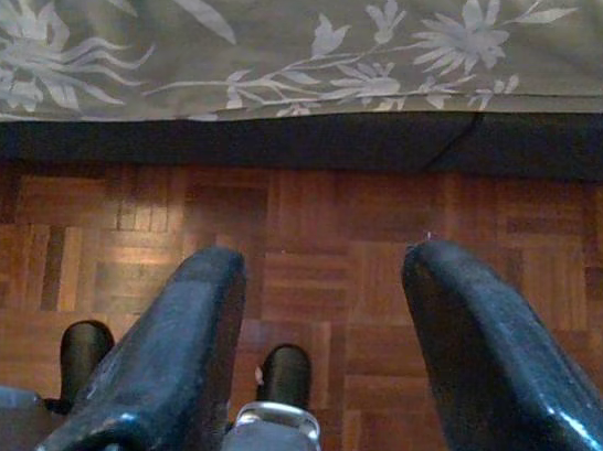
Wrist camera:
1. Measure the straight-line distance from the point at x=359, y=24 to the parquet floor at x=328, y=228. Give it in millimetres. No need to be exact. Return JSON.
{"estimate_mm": 368}
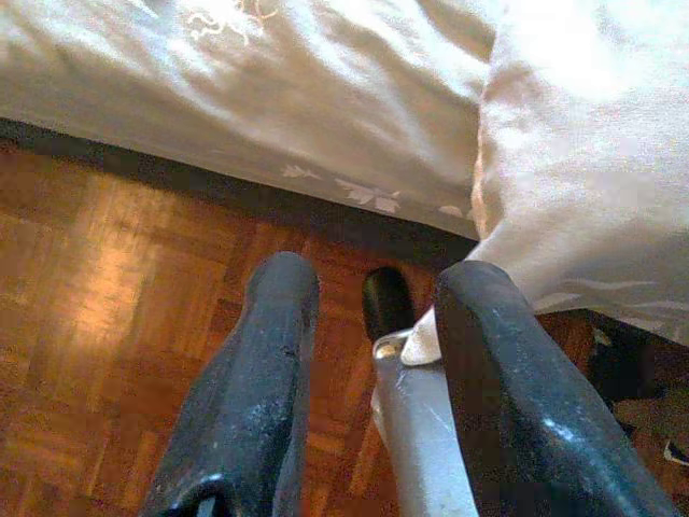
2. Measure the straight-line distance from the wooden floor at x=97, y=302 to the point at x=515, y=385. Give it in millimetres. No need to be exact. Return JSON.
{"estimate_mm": 764}
